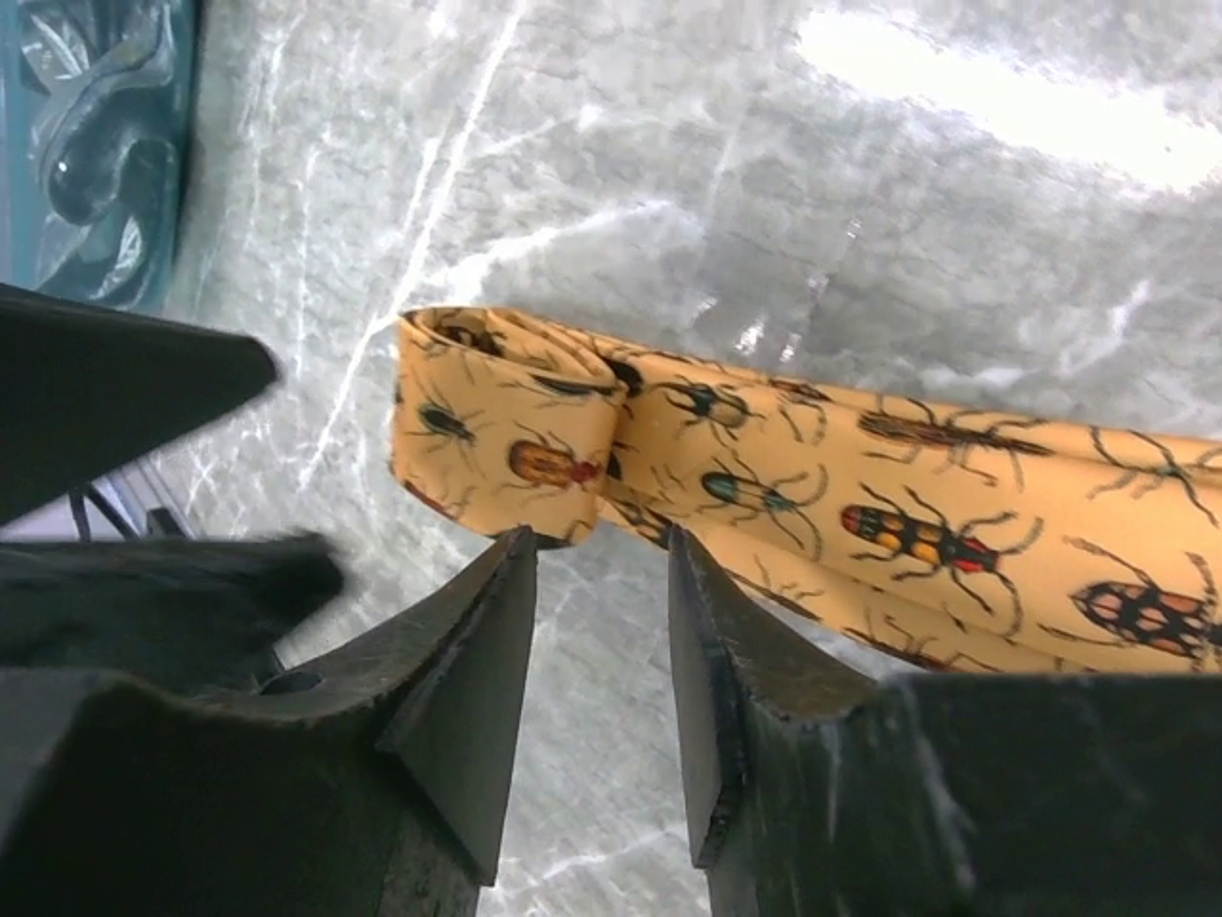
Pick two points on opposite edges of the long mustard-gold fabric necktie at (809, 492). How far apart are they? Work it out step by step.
Actual size ≈ 5.2 cm
Edge pixels: (788, 606), (830, 387)
Size in the image = √((830 - 788)² + (606 - 387)²) = 223 px
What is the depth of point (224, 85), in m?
0.338
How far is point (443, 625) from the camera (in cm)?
9.5
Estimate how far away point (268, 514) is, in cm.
38.3
